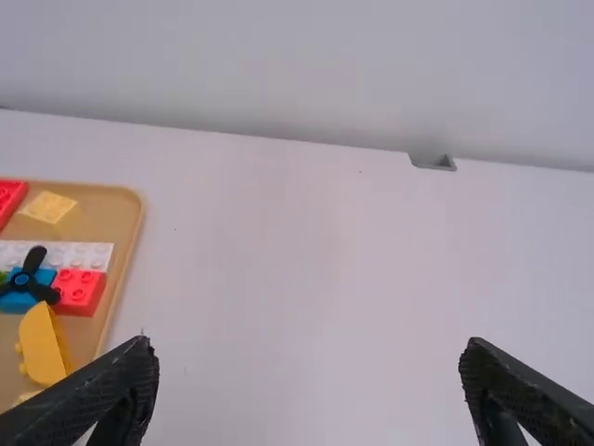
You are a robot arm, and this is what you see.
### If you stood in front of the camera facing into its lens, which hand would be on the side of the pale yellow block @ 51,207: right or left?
right

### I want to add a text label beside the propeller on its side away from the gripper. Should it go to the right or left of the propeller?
left

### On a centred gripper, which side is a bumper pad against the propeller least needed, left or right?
right

